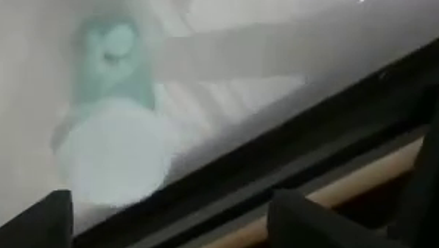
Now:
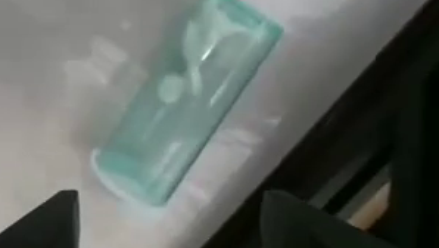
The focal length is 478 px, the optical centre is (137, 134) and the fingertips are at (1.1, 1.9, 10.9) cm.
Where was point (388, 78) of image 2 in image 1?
[435, 61]
